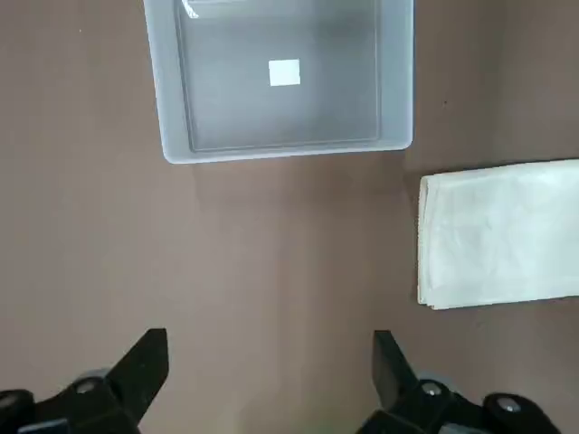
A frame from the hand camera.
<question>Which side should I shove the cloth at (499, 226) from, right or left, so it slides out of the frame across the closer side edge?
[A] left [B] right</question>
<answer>[A]</answer>
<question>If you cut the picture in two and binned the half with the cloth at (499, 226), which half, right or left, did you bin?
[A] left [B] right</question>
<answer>[B]</answer>
